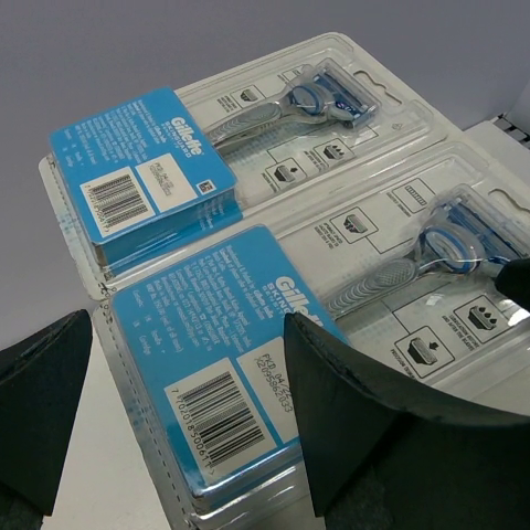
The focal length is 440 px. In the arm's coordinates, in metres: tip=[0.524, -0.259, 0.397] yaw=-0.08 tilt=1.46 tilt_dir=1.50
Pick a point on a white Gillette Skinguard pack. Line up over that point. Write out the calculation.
White Gillette Skinguard pack: at (383, 240)
Where the gripper would land: (192, 331)
Offset right in the picture ~ 0.079 m
Offset up in the picture ~ 0.045 m
Picture right, in the arm's axes = (cos(yaw), sin(yaw)) = (cos(-0.08), sin(-0.08)) = (0.997, -0.080)
Picture up, in the arm's axes = (-sin(yaw), cos(yaw)) = (0.080, 0.997)
Move = offset right * picture right + offset up * picture up = 0.079 * (0.997, -0.080) + 0.045 * (0.080, 0.997) = (0.082, 0.039) m
Target = tip + move = (0.524, -0.259) + (0.082, 0.039) = (0.606, -0.220) m
Length of the move = sqrt(0.082**2 + 0.039**2) = 0.091 m
Already lined up (within 0.02 m)? 0.091 >= 0.02, so no
